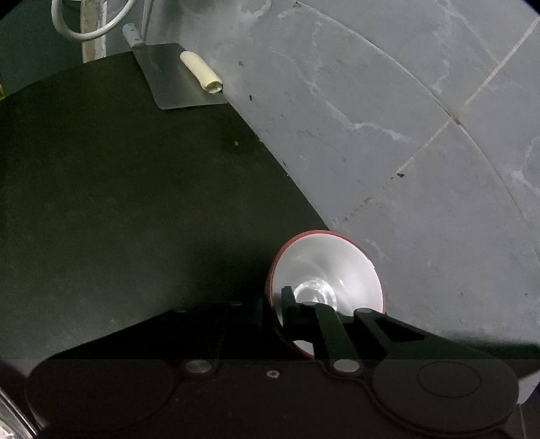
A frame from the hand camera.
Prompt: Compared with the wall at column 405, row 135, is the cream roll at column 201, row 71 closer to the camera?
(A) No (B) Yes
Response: (A) No

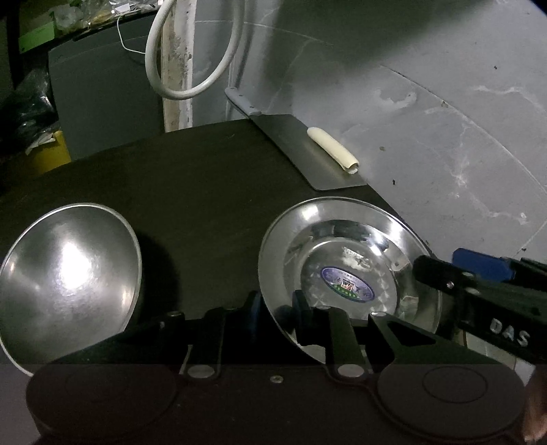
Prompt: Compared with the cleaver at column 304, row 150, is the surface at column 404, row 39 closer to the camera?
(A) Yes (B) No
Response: (A) Yes

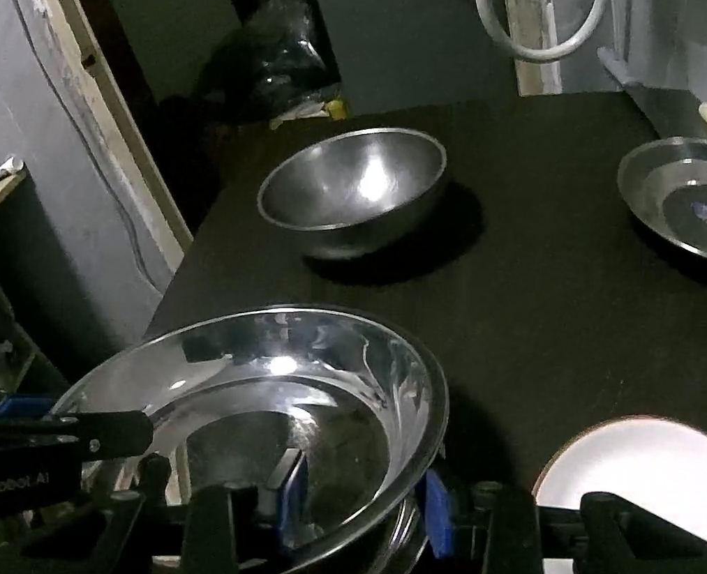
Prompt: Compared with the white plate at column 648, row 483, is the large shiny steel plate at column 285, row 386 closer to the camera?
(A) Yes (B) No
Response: (B) No

